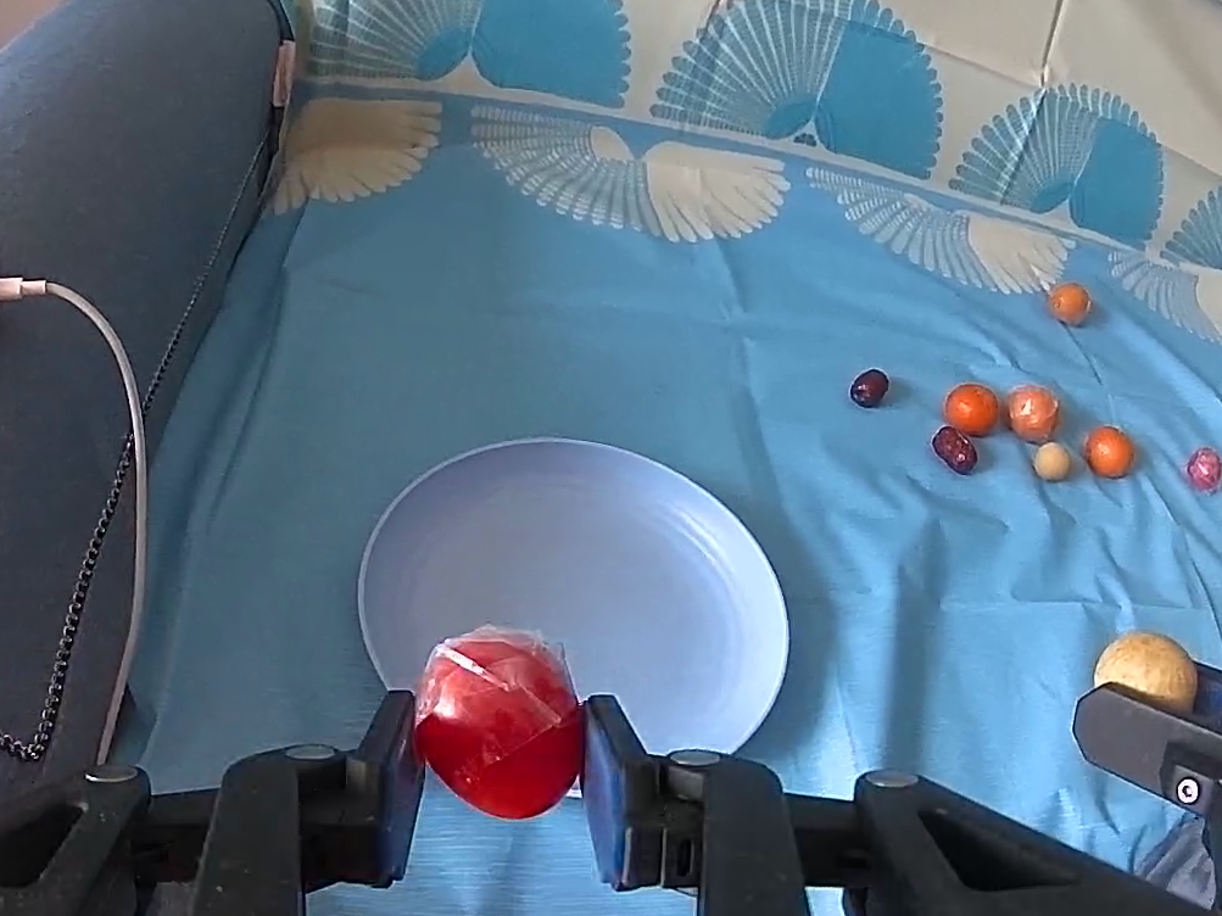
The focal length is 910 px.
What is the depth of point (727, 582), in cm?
43.9
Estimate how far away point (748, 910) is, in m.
0.07
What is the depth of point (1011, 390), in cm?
58.5
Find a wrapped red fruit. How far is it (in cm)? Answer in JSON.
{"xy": [497, 733], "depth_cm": 13.8}
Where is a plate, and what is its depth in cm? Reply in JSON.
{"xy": [631, 536], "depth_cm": 45.8}
